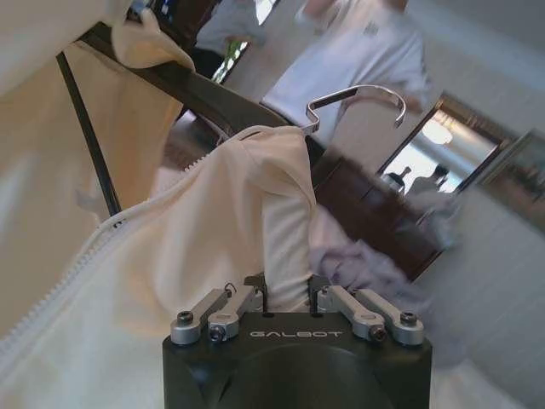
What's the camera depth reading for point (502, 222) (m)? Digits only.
2.8
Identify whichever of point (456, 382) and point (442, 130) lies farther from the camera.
point (442, 130)
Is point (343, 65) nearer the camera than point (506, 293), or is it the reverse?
point (343, 65)
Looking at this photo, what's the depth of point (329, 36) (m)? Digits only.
1.3
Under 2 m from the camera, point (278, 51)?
No
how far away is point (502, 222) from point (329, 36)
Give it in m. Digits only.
2.4
